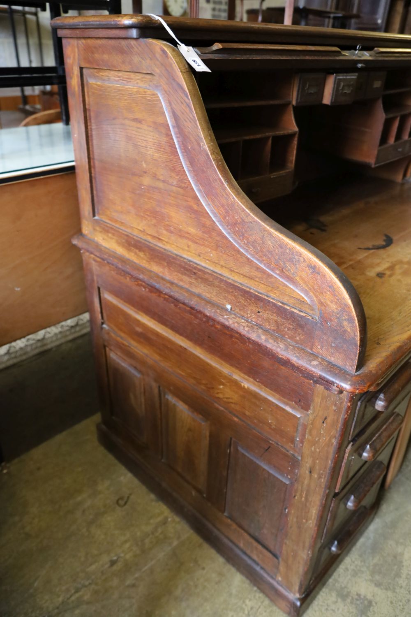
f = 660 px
i need the depth for the desk side panel at 193,197
Roughly 1.34 m
Estimate the physical length of the recessed wooden panel at 256,495 from the picture.
Roughly 0.28 m
How far back from the lens is the recessed wooden panel at 256,495?
Roughly 1.58 m
